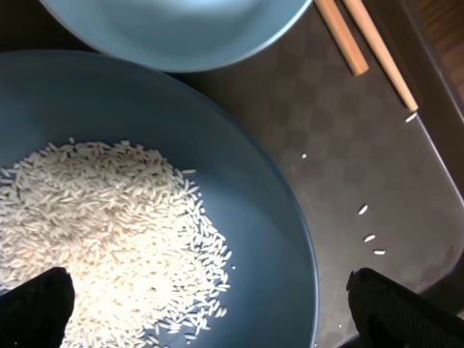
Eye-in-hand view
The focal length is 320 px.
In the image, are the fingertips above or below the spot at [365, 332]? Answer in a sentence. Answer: The fingertips appear above the spot at [365, 332] in the image.
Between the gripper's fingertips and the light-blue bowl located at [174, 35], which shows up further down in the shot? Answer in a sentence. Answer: In the shot, the gripper's fingertips appear further down.
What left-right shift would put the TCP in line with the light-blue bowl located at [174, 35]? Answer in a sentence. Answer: For the fingers to line up with the light-blue bowl located at [174, 35], the hand should shift 1.7 centimetres to the left.
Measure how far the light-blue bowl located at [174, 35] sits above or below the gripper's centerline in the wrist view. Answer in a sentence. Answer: In the wrist view, the vertical jog that puts the tool tip in line with the light-blue bowl located at [174, 35] is 6.6 centimetres up.
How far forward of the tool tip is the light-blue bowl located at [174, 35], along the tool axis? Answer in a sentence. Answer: The along-axis distance from the fingertips to the light-blue bowl located at [174, 35] works out to 10.4 centimetres.
